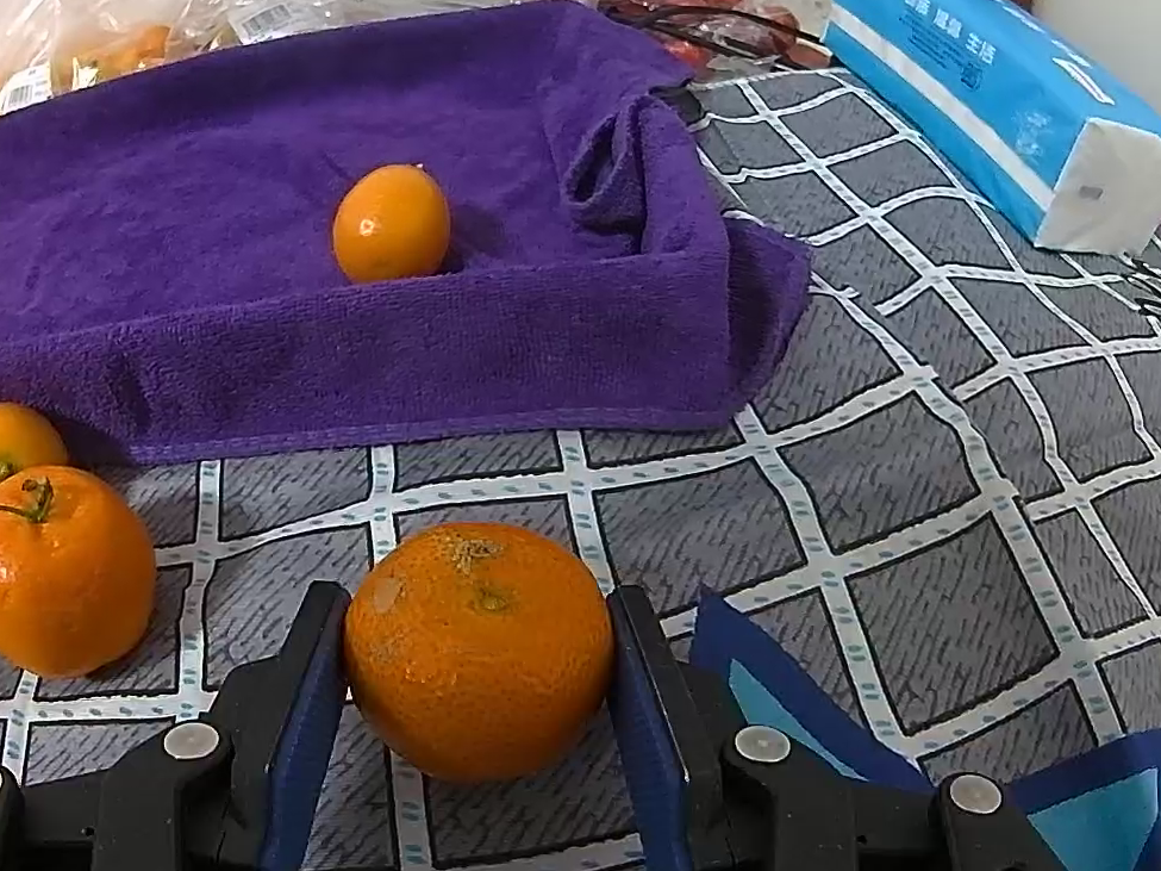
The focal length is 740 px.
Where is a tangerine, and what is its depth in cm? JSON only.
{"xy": [393, 221], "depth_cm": 18.5}
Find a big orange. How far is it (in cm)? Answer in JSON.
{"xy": [479, 646], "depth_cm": 9.3}
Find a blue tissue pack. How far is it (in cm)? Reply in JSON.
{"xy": [1029, 119], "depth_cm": 17.6}
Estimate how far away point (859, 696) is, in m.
0.113
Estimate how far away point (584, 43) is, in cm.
26.0
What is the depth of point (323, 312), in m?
0.149
